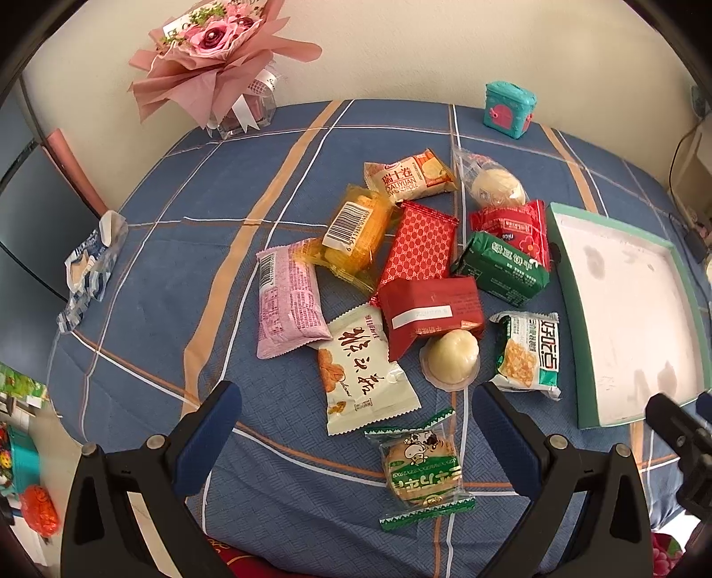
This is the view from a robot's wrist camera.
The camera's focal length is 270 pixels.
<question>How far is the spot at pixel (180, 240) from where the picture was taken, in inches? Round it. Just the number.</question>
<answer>12</answer>
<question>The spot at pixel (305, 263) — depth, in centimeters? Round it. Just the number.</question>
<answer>22</answer>
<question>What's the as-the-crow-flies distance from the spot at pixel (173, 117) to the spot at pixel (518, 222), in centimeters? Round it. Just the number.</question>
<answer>78</answer>
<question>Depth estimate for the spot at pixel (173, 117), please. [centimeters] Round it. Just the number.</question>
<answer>46</answer>
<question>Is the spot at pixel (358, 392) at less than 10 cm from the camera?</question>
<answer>No</answer>
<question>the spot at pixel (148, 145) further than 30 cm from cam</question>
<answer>Yes</answer>
